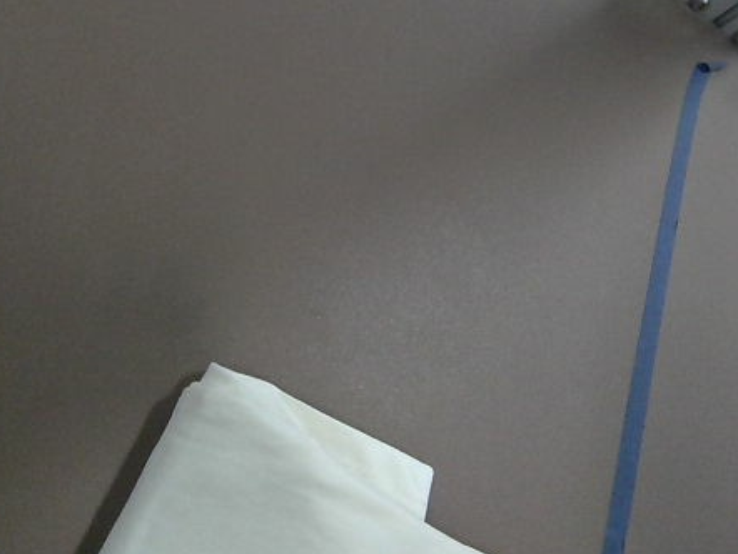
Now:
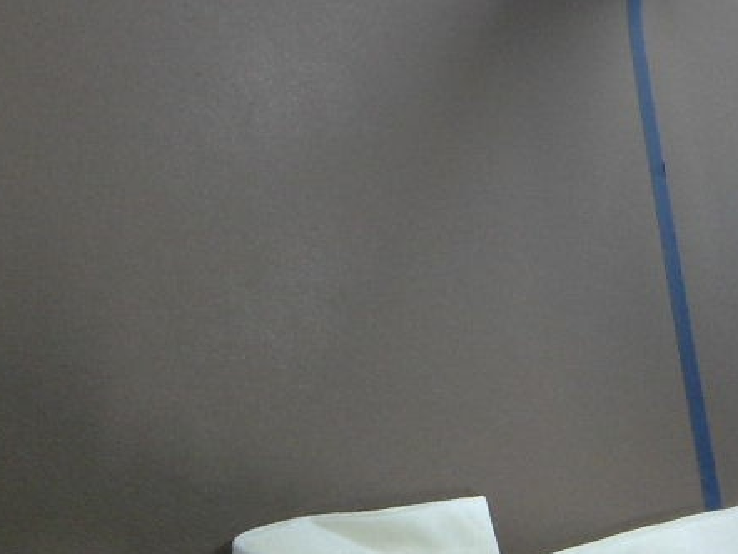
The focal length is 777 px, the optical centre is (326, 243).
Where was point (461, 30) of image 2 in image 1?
[504, 48]
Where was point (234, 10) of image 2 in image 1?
out of view
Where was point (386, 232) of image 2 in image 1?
[369, 166]
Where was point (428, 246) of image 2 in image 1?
[404, 191]
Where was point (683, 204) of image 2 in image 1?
[688, 262]
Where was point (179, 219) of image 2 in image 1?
[194, 90]
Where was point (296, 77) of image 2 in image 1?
[335, 30]
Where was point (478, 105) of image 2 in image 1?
[497, 107]
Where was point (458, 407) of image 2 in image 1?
[380, 320]
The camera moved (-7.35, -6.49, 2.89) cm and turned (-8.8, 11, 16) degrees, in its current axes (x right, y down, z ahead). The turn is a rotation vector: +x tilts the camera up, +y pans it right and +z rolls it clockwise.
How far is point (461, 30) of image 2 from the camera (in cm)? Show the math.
Same point in image 1: (504, 48)
Lens distortion: small
With the camera's turn undone = (504, 48) rotated by (8.8, -11, -16) degrees = (280, -102)
Disparity in x = 280 - 461 = -181 px
Pixels from centre = 280 - 326 = -46 px
Depth = (focal length · move right - pixels from centre · move ahead) / disparity = (777 · (-7.35) - (-46) · 2.89) / (-181) = (-5710.95 - (-132.94)) / (-181) = -5578.01 / (-181) = 30.8 cm
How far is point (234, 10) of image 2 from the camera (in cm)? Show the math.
Same point in image 1: out of view, so can't triangulate
Estimated depth ≈ 25.5 cm
